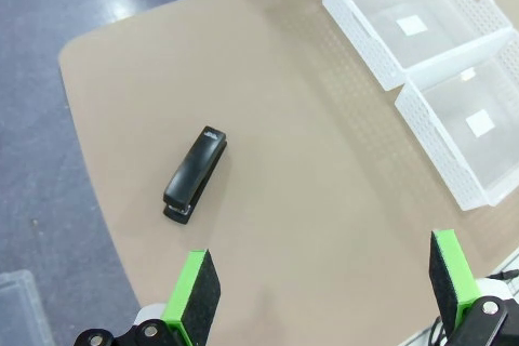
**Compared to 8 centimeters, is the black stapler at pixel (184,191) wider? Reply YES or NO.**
NO

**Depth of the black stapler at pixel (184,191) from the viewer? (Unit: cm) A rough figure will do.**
42 centimeters

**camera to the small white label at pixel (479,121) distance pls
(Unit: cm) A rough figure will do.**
59 centimeters

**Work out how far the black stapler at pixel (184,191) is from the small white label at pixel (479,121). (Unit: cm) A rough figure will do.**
47 centimeters

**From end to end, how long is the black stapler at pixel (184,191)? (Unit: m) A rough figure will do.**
0.12 meters

